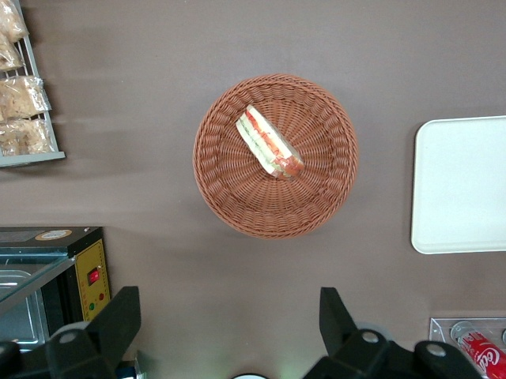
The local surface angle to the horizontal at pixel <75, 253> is 89°.
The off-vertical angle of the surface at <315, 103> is 28°.
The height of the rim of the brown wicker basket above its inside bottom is 0.046 meters.
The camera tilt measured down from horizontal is 79°.
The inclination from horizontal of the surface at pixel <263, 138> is 43°.
